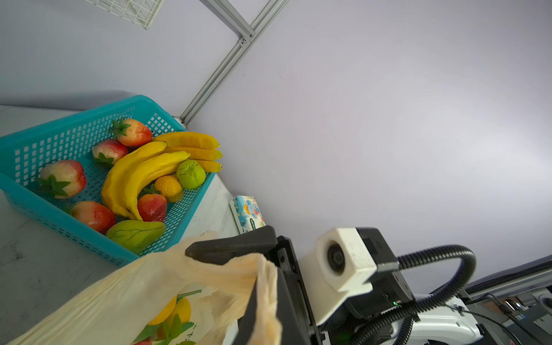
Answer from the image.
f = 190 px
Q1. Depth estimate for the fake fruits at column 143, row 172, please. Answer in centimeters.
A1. I'd say 41.1 cm.

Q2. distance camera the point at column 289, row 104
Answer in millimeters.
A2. Looks like 663 mm.

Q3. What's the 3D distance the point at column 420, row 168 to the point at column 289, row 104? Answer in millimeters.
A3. About 442 mm.

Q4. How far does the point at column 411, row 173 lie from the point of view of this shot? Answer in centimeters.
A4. The camera is 58.4 cm from the point at column 411, row 173.

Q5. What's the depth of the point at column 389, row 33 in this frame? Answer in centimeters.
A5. 53.7 cm from the camera.

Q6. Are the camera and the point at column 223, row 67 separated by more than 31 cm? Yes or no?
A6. Yes.

